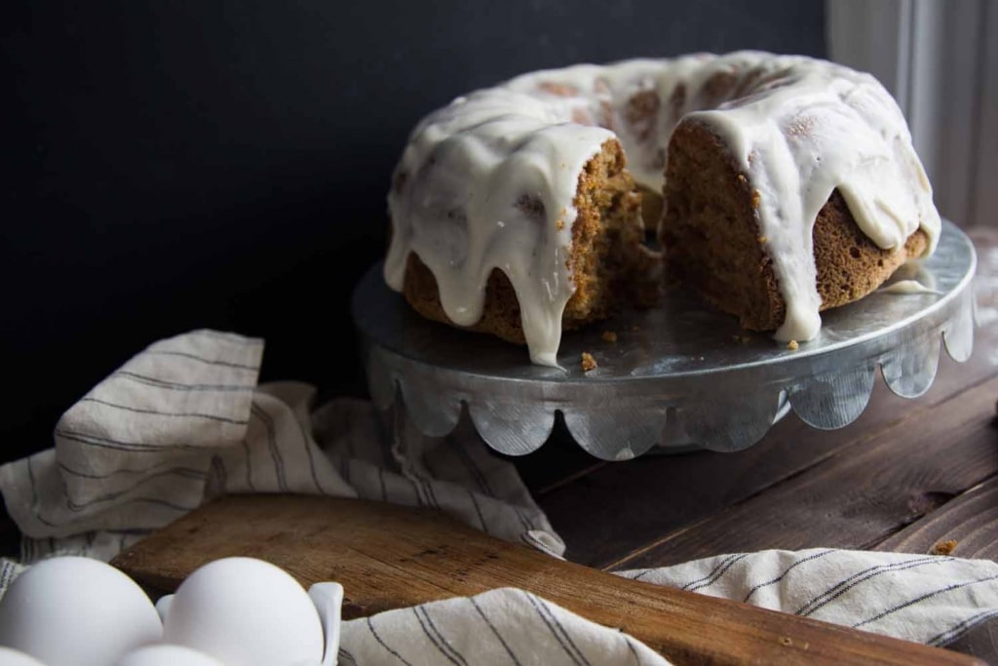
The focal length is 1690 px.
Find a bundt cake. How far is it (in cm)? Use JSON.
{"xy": [675, 159], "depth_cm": 87.1}
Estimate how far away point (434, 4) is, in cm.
101.0
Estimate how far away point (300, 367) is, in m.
1.019
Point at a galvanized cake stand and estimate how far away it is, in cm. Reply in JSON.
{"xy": [667, 365], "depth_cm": 78.1}
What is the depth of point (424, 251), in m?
0.843
